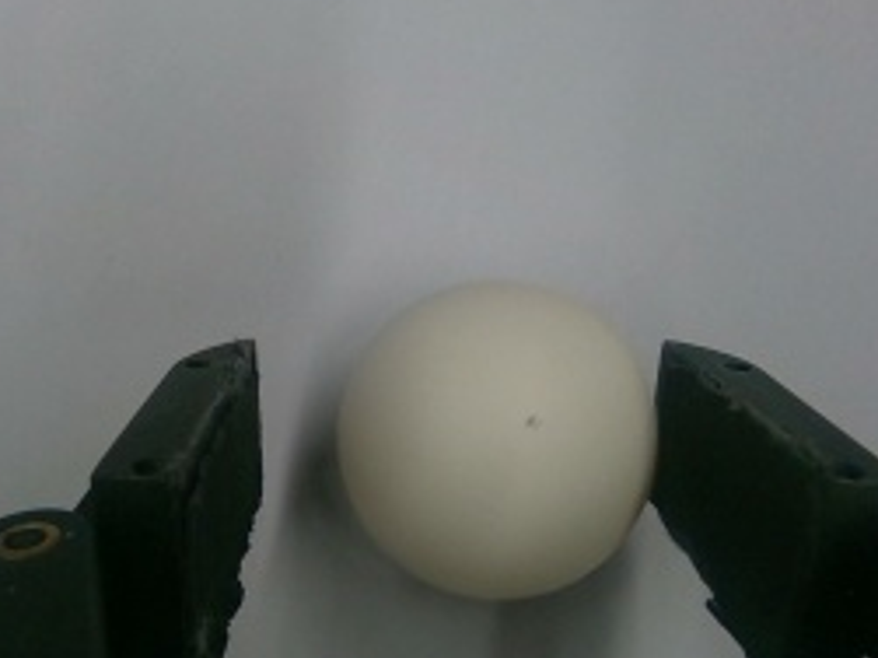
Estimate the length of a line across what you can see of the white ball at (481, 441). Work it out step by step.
True size: about 3.7 cm
Endpoints: (341, 441), (652, 441)
Size in the image = 652 - 341 = 311 px
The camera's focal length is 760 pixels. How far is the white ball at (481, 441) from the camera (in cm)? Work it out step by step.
Distance from the camera = focal length * true size / size in the image = 760 * 3.7 / 311 = 9.0 cm
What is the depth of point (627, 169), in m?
0.124
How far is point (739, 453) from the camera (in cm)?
7.5
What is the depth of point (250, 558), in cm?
11.3
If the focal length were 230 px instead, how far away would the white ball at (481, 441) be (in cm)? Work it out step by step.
Distance from the camera = focal length * true size / size in the image = 230 * 3.7 / 311 = 2.7 cm
